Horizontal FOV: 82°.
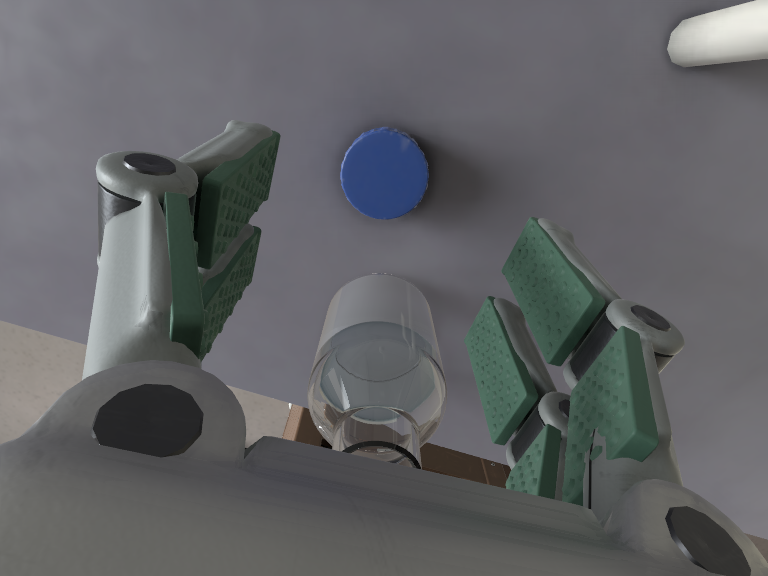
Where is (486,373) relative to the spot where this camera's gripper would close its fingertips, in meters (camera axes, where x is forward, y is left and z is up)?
(0.003, -0.031, -0.031)

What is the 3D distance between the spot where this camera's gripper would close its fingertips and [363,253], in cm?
15.2

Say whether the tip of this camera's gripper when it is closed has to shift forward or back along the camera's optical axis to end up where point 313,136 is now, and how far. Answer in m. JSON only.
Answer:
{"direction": "forward", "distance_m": 0.123}

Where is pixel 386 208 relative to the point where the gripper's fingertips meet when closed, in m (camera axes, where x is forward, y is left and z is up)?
(0.113, -0.001, 0.038)

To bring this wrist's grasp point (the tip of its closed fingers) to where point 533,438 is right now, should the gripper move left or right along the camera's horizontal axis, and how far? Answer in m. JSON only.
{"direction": "right", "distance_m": 0.037}

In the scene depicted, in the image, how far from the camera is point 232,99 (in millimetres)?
245

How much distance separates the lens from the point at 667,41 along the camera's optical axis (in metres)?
0.23

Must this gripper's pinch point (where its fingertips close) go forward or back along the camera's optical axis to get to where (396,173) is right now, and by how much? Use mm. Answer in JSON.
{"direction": "forward", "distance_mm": 106}

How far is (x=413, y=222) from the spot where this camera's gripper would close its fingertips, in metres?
0.15

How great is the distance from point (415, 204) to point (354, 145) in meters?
0.04

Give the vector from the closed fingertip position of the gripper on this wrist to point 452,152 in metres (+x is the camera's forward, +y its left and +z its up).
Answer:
(0.127, -0.040, 0.073)

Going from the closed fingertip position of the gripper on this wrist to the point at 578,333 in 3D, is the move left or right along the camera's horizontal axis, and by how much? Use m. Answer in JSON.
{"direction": "right", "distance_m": 0.044}

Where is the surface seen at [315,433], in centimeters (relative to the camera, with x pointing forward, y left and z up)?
(48.6, 7.6, -16.1)

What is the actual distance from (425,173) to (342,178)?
0.04 m

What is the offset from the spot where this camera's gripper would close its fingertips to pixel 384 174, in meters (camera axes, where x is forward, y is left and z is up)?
(0.106, 0.000, 0.055)

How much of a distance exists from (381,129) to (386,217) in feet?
0.15

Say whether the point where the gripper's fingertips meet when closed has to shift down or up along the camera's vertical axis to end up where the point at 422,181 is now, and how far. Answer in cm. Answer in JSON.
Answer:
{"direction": "up", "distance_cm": 5.2}

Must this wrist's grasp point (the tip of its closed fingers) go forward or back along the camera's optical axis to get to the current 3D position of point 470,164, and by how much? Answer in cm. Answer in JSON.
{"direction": "forward", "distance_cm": 12.9}

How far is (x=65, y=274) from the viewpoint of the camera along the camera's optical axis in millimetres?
286

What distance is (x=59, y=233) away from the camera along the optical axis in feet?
0.90
